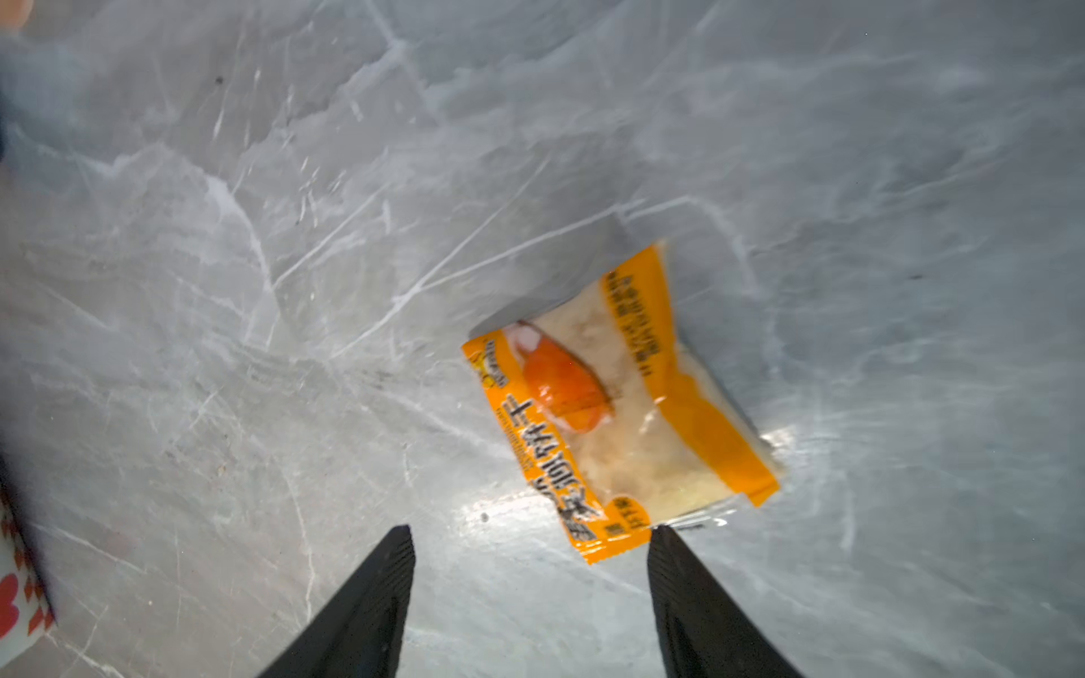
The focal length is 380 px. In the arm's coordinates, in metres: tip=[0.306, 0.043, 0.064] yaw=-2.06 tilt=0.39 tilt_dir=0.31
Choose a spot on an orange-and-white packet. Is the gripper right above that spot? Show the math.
Orange-and-white packet: pixel (634, 446)
Going straight down, the gripper lands at: (553, 471)
Offset right in the picture ≈ 0.026 m
Offset up in the picture ≈ 0.016 m
Picture right, in the arm's axes = (cos(yaw), sin(yaw)) = (cos(-2.06), sin(-2.06)) = (-0.470, -0.883)
Picture up, in the arm's axes = (-sin(yaw), cos(yaw)) = (0.883, -0.470)
Move = offset right × picture right + offset up × picture up = 0.026 × (-0.470, -0.883) + 0.016 × (0.883, -0.470) = (0.002, -0.030) m
Goal = tip + move = (0.306, 0.043) + (0.002, -0.030) = (0.308, 0.013) m
Length of the move = √(0.002² + (-0.030)²) = 0.030 m
Lined up (within 0.02 m)? 0.030 ≥ 0.02, so no
